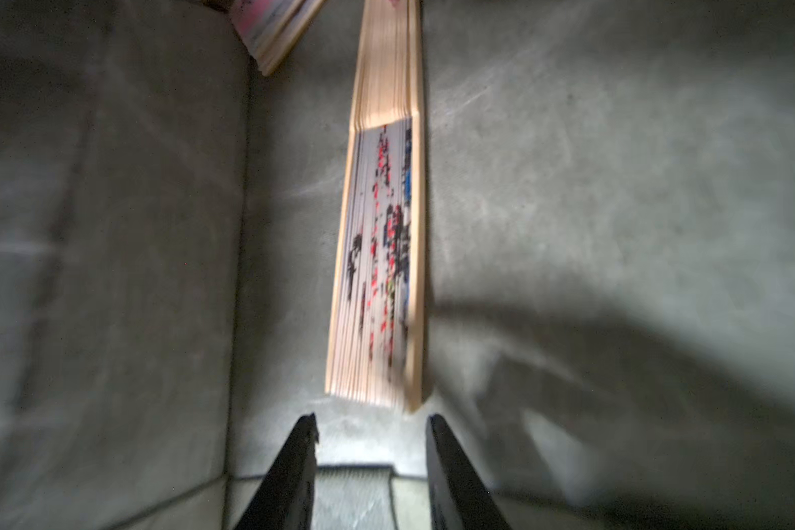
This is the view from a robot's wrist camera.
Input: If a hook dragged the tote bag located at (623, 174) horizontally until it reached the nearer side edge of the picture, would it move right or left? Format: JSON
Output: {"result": "right"}
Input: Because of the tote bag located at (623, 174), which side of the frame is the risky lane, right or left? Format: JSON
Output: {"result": "right"}
